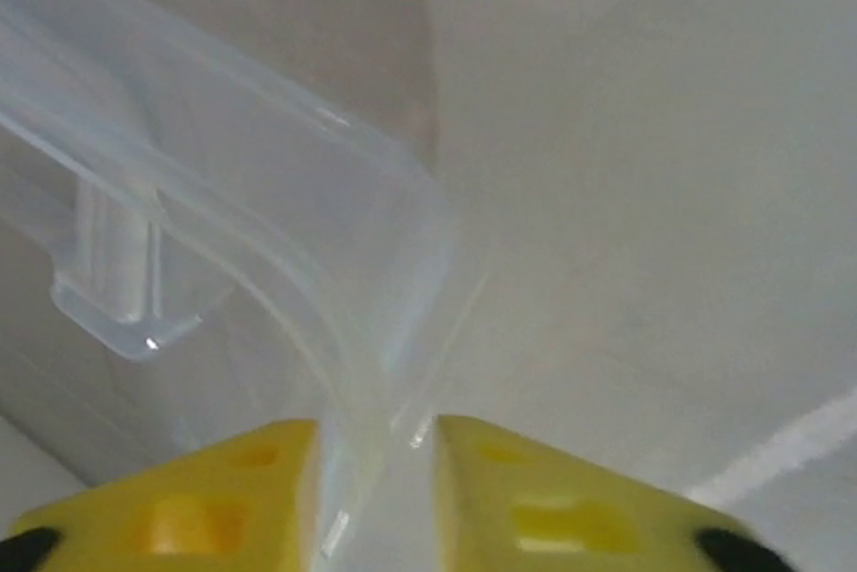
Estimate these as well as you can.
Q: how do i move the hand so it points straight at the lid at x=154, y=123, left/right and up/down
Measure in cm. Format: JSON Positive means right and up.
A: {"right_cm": -4.6, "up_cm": 2.0}
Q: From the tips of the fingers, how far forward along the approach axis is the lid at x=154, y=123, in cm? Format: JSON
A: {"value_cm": 6.7}
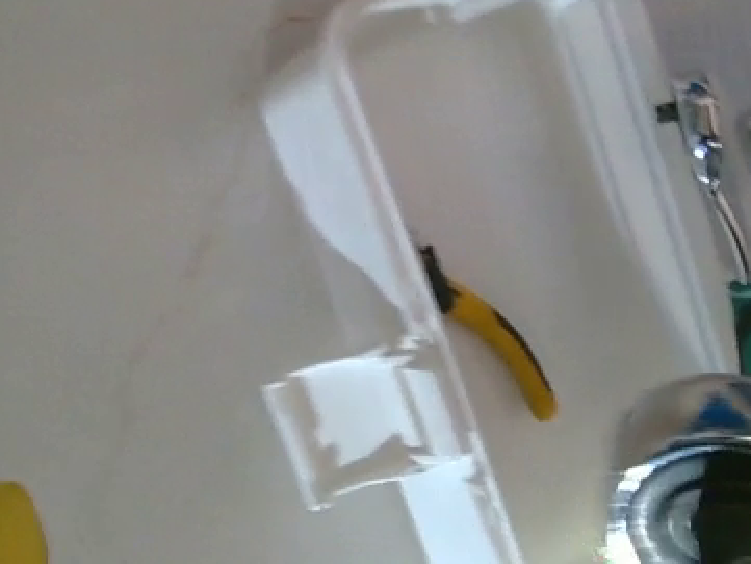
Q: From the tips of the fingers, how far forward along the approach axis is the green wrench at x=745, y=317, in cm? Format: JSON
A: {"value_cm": 21.4}
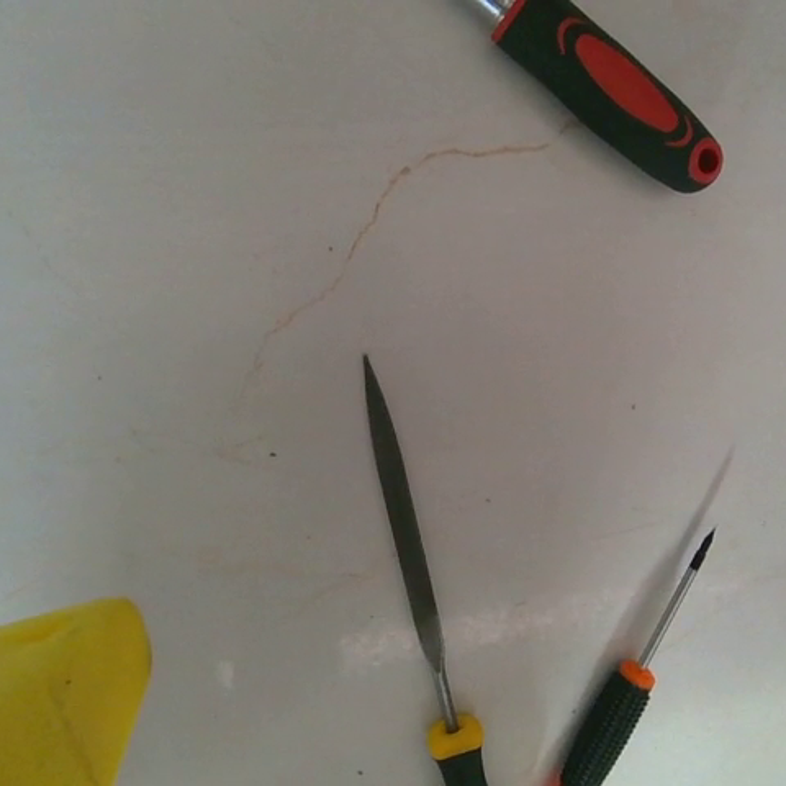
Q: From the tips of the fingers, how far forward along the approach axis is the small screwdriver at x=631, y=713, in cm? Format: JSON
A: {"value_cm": 6.5}
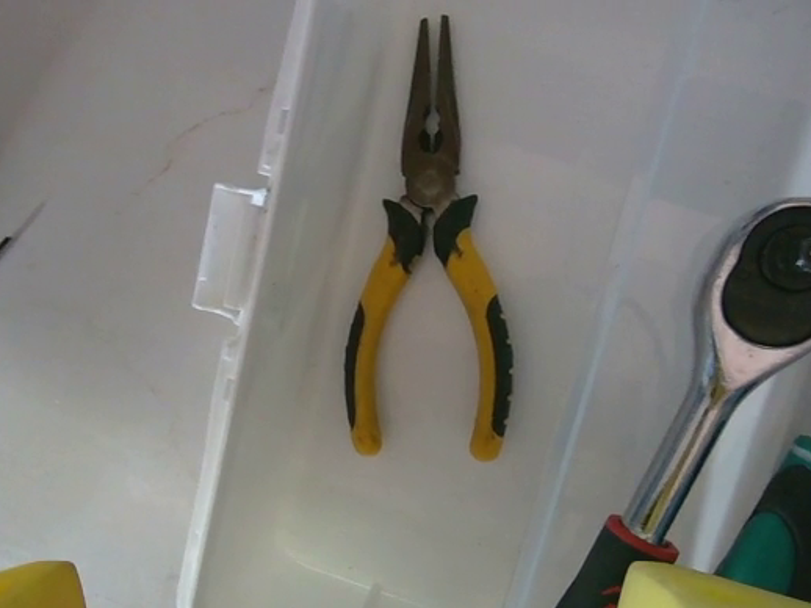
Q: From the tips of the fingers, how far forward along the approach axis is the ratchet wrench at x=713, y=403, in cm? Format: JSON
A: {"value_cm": 5.5}
